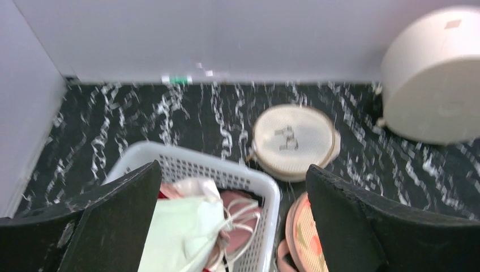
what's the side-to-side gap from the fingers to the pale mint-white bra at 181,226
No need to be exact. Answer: Left: 7 cm.
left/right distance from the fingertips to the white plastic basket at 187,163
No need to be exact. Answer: Left: 8 cm.
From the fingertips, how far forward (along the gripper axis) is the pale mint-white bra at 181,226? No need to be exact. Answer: 4 cm.
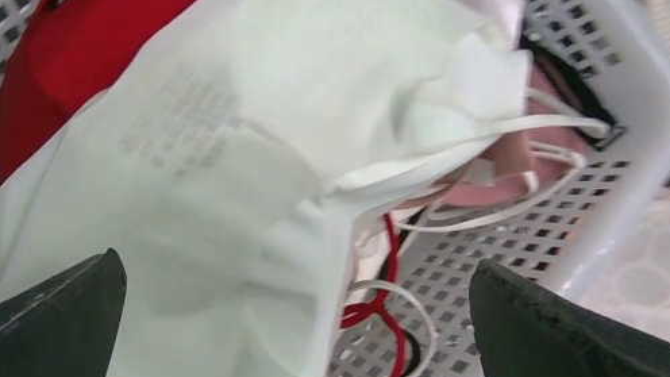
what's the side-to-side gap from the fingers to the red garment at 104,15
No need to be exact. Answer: Left: 7 cm.
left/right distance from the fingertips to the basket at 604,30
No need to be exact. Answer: Right: 15 cm.
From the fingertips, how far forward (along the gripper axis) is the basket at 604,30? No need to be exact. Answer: 17 cm.
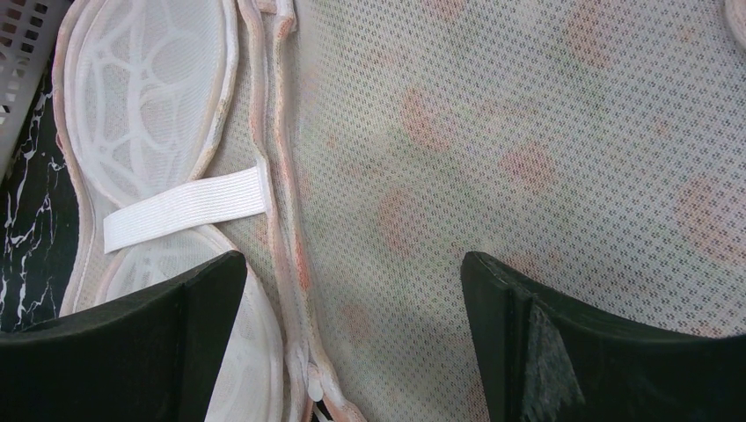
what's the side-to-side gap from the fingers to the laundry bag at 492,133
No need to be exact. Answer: Right: 6 cm.
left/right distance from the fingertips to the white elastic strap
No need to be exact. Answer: Left: 8 cm.
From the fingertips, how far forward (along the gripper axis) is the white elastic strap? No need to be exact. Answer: 4 cm.
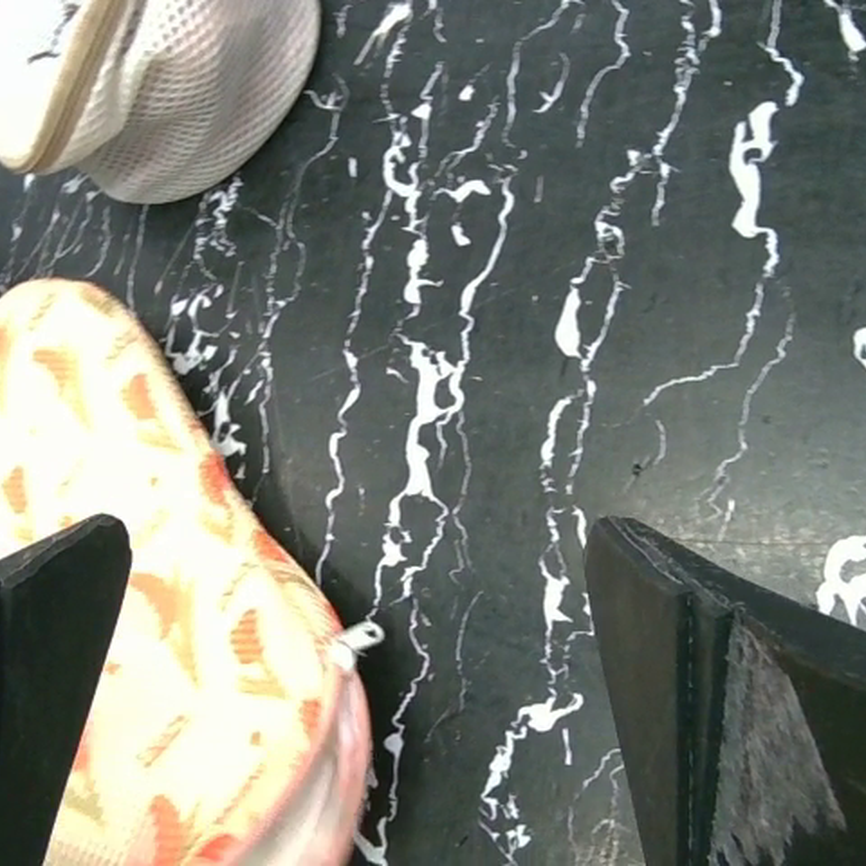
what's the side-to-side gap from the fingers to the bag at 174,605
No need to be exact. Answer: Left: 8 cm.
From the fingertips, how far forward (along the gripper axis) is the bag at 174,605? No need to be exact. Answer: 6 cm.
